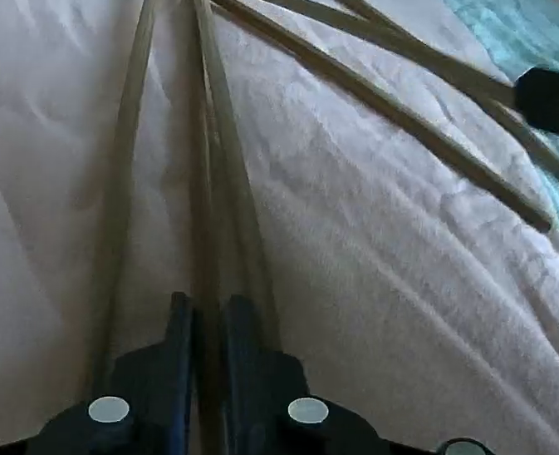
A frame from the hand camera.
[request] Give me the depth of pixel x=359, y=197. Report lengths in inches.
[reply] 6.8 inches
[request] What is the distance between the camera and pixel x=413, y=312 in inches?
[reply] 5.9 inches
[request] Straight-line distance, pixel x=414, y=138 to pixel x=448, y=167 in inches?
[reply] 0.7 inches
